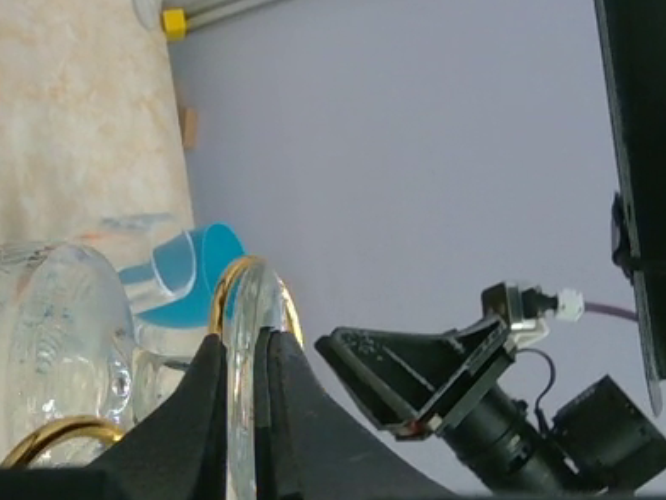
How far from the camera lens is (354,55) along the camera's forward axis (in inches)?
35.83

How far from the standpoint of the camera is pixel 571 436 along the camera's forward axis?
522 millimetres

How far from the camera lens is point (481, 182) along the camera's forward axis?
2.824ft

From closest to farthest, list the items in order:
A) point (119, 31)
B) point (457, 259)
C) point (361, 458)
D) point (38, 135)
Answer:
point (361, 458)
point (38, 135)
point (119, 31)
point (457, 259)

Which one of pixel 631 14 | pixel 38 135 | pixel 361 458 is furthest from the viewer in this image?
pixel 38 135

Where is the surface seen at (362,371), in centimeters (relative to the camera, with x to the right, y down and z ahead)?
(1.9, 8.3, 50.9)

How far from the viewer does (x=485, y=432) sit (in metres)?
0.519

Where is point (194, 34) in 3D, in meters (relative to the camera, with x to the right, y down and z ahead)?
(-0.189, -0.290, 0.977)

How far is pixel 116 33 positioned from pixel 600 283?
0.595 m

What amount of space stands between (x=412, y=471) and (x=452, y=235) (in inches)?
31.47

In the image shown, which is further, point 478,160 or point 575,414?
point 478,160

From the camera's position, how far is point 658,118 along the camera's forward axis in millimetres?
171

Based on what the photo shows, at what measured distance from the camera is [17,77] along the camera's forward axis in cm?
62.7

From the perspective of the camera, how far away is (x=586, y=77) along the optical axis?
2.702ft

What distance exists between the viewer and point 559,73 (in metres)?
0.834

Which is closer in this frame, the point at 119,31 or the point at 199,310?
the point at 199,310

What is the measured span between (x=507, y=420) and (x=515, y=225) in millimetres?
364

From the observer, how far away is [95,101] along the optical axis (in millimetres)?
738

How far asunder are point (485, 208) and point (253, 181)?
294 mm

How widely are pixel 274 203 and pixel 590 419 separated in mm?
523

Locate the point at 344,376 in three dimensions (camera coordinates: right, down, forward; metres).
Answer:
(0.006, 0.088, 0.516)

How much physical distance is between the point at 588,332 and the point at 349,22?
17.97 inches
